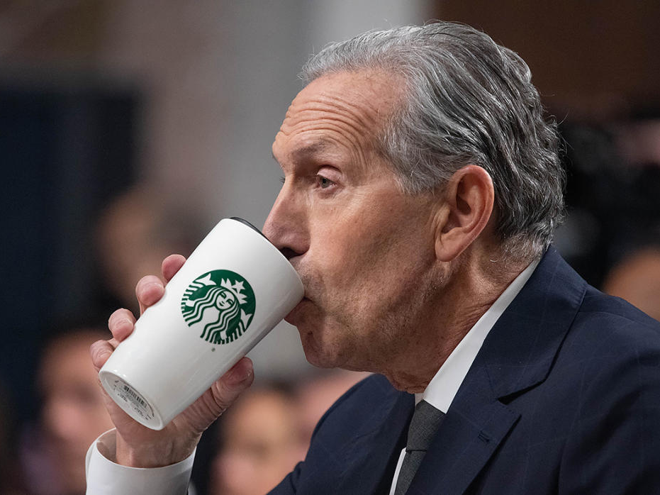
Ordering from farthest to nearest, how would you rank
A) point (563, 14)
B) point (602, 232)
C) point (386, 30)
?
point (563, 14) → point (602, 232) → point (386, 30)

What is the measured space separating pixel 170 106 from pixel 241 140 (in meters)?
0.51

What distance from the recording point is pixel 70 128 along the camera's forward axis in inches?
381

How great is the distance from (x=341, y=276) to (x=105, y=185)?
22.7 ft

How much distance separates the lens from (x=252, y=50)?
8732 mm

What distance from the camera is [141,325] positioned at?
8.23 ft

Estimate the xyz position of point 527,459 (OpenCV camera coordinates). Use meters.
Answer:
(0.23, 0.25, 2.35)

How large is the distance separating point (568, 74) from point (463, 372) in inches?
221

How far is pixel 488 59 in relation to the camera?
2.70 metres

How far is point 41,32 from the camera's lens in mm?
9347

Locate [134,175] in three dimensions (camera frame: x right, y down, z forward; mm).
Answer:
(-908, -334, 9328)

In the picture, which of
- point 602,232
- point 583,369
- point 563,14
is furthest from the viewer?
point 563,14

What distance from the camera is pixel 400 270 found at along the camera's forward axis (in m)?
2.61

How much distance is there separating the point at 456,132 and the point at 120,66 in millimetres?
6779

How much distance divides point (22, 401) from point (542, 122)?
638 cm

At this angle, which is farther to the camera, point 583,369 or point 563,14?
point 563,14

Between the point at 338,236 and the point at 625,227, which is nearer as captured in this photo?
the point at 338,236

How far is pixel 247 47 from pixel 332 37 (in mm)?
549

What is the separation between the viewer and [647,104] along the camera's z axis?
5.67 m

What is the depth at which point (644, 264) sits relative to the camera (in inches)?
191

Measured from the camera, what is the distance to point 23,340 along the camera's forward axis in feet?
30.9

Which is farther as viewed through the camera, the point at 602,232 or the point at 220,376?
the point at 602,232

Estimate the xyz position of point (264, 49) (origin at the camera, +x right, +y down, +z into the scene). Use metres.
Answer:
(-0.29, -0.86, 8.73)
